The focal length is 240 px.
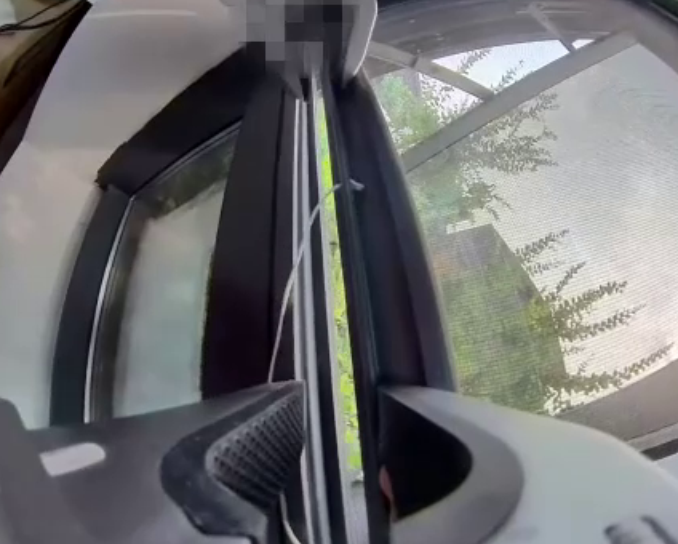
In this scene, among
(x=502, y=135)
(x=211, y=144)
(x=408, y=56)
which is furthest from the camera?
(x=211, y=144)

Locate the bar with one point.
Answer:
[317,240]

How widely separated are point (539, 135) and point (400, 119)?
0.975 feet

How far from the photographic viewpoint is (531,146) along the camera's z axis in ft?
1.191

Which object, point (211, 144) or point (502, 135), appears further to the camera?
point (211, 144)

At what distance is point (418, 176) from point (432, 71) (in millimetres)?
232

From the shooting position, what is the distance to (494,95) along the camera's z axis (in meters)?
0.384

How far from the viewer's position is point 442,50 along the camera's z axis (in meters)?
0.331

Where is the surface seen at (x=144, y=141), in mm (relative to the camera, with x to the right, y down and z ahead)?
(-472, -312, 448)

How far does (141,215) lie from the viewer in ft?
1.898

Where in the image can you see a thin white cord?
(288, 287)

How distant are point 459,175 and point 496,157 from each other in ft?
0.280

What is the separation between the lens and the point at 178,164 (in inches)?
20.66

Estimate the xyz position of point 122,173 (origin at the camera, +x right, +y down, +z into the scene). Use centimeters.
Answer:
(-59.3, -26.4, 50.1)

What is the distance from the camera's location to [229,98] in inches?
16.20

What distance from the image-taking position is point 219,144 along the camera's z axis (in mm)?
498

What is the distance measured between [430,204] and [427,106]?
22.0cm

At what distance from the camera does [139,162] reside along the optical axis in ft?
1.615

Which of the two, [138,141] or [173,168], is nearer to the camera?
[138,141]
